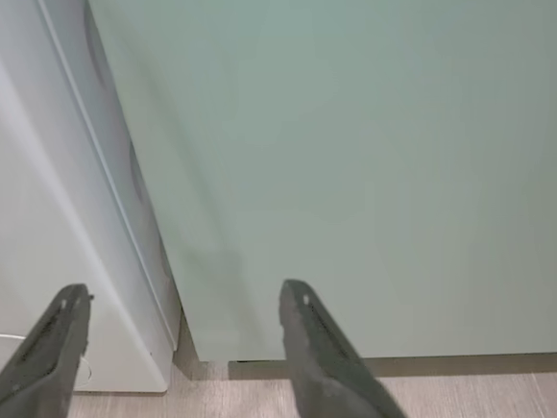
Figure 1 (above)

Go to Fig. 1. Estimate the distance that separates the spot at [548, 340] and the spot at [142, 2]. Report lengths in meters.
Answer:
~0.345 metres.
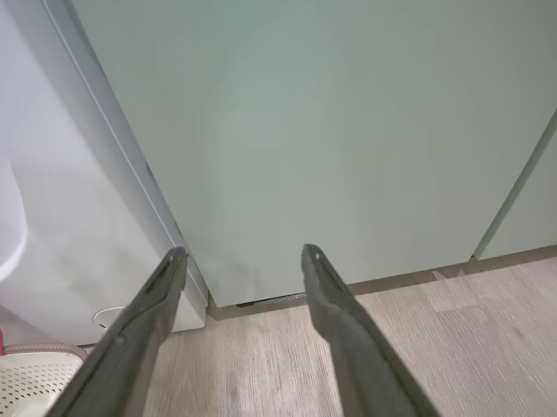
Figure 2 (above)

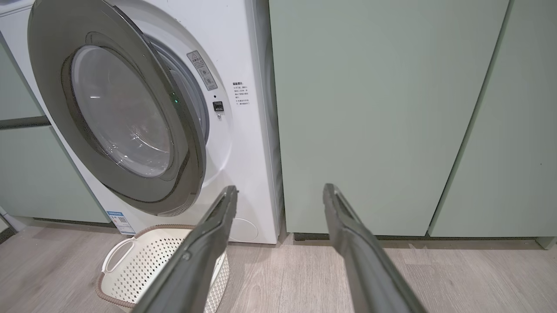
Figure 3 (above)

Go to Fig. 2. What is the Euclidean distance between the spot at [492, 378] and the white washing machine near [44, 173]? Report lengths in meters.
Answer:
~0.624 metres.
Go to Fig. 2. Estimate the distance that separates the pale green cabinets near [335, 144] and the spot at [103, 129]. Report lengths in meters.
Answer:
~0.213 metres.
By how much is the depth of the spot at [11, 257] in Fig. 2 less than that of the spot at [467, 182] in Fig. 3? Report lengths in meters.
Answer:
0.208 metres.
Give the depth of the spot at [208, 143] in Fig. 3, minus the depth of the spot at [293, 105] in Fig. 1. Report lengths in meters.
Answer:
0.359 metres.
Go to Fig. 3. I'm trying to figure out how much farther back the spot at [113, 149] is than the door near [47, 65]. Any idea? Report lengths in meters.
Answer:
~0.136 metres.
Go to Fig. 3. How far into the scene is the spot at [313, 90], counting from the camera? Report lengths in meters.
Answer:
~0.441 metres.
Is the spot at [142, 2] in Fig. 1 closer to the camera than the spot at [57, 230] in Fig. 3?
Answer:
Yes.
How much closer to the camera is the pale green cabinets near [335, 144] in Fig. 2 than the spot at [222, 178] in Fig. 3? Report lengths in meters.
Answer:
0.298 metres.
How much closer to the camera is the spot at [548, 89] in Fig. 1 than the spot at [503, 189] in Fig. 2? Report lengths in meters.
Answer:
0.183 metres.
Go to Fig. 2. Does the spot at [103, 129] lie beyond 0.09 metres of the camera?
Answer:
Yes.
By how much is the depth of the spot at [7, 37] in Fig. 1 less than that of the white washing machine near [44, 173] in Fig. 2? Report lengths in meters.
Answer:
0.073 metres.
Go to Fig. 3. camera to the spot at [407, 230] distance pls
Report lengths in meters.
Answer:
~0.611 metres.
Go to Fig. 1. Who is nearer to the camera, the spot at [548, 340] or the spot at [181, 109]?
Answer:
The spot at [181, 109].
